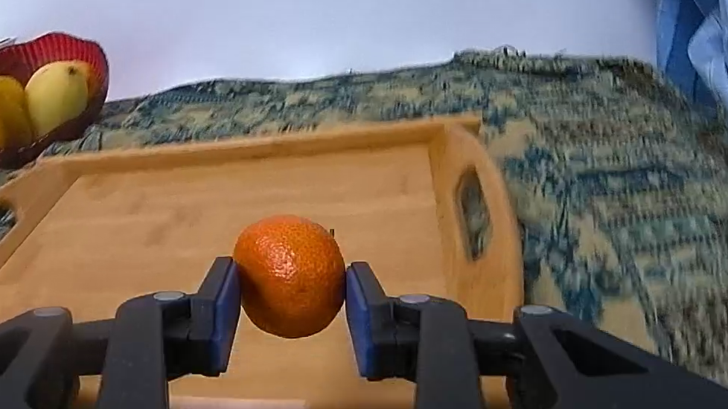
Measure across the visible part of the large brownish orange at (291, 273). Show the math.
Actual span: about 3.1 cm
Opposite edges: (280, 215), (303, 336)
Span in the image = sqrt((303 - 280)^2 + (336 - 215)^2) = 123 px
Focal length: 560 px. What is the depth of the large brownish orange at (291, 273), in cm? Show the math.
Depth = focal length * actual span / span in the image = 560 * 3.1 / 123 = 14.1 cm
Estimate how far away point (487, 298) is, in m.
0.22
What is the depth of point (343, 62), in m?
0.77
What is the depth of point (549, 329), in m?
0.08
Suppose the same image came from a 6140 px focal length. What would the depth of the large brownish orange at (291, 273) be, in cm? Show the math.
Depth = focal length * actual span / span in the image = 6140 * 3.1 / 123 = 154.7 cm
